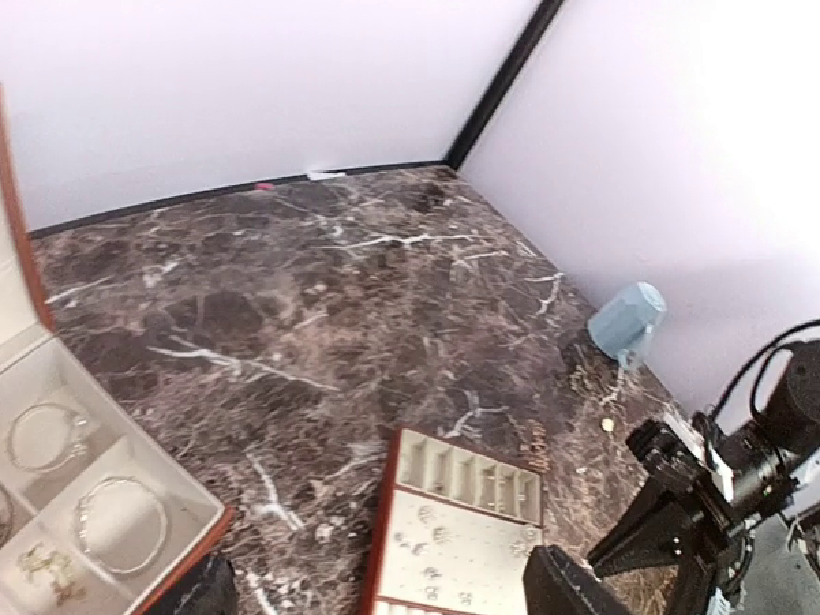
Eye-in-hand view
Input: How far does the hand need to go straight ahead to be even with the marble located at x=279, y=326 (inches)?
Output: Roughly 13.2in ahead of the tips.
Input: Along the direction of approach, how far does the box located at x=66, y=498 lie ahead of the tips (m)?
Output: That'd be 0.111m.
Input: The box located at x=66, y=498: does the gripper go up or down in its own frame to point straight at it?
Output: Shift down.
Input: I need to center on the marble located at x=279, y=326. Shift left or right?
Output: Going by the photo, left.
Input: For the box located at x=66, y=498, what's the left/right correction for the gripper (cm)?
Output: It's 19.6cm to the left.
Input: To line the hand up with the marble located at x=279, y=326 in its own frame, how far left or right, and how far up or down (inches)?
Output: You'd move 3.6in to the left and 3.5in down.
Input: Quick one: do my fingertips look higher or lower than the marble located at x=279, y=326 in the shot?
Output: The fingertips are lower in the shot.
